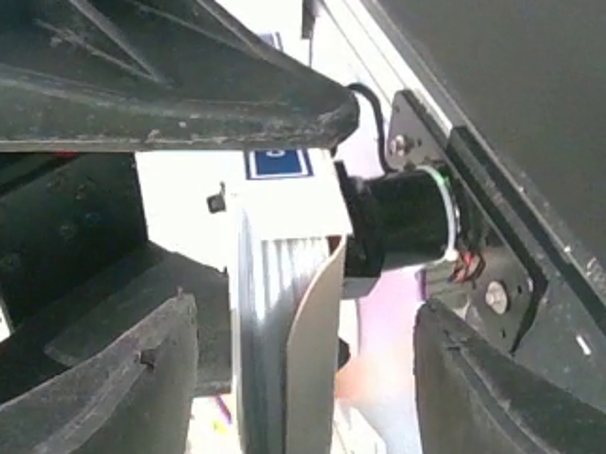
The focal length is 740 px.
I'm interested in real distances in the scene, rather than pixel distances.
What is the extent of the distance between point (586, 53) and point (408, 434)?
1.444ft

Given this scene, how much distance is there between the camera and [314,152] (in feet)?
0.464

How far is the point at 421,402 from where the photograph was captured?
14.2 cm

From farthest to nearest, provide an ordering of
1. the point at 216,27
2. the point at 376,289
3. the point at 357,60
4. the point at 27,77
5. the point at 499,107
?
the point at 376,289 > the point at 357,60 > the point at 499,107 > the point at 216,27 > the point at 27,77

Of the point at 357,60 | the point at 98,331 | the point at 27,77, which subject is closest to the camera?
the point at 27,77

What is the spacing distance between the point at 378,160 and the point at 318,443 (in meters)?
0.482

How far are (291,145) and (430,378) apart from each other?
0.164ft

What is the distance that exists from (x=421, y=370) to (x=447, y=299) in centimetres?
40.4

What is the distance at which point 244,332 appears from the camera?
0.125 meters

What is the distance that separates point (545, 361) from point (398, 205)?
4.95 inches

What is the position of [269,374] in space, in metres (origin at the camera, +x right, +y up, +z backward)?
(-0.006, -0.025, -0.125)

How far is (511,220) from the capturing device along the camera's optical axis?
421mm

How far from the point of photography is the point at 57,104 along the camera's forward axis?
133 mm

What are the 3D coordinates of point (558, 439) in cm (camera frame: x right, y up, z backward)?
(2.7, -2.3, -7.8)

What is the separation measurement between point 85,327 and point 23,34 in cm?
7.6

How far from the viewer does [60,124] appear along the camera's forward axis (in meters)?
0.135

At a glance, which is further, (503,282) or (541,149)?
(503,282)

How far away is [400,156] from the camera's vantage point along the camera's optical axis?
1.810ft

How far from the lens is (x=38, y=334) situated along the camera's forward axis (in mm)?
193

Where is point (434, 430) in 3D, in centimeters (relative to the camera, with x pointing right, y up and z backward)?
(2.2, -3.4, -12.5)

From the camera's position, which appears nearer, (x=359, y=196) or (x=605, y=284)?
(x=605, y=284)

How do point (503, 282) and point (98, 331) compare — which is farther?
point (503, 282)

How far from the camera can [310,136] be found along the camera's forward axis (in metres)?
0.139
